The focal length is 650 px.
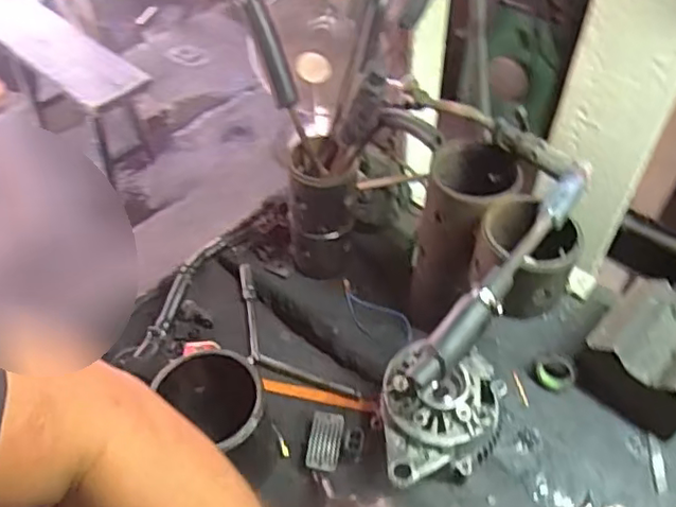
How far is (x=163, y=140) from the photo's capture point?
8.734ft

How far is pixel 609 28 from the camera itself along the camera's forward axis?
742 millimetres

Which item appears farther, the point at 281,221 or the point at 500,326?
the point at 281,221

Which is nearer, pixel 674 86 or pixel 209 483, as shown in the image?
pixel 209 483

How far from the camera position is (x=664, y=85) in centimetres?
76.5

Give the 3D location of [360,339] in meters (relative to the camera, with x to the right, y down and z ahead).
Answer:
(0.028, 0.106, 0.795)

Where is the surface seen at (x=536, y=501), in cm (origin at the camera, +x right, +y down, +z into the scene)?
(19.8, 24.7, 64.7)

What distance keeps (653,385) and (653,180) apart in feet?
2.03

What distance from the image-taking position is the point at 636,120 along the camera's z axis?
0.81 m

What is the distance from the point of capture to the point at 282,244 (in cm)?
86.5

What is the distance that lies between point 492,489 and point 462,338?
0.805ft

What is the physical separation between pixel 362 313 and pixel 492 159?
247 millimetres

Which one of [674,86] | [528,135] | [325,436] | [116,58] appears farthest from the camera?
[116,58]

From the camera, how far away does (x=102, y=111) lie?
2139 millimetres

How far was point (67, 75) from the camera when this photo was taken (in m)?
2.11

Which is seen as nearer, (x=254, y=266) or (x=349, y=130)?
(x=349, y=130)

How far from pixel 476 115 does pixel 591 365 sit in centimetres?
30.0

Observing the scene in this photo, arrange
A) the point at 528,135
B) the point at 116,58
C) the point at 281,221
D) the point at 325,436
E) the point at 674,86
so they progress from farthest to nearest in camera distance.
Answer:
1. the point at 116,58
2. the point at 281,221
3. the point at 674,86
4. the point at 325,436
5. the point at 528,135

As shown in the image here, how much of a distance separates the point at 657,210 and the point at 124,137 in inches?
72.39

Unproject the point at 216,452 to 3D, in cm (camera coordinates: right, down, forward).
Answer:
(-7.7, 12.6, 41.1)

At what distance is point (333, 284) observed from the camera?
0.82m

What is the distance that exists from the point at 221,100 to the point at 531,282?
8.113 ft

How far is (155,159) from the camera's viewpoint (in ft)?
8.44
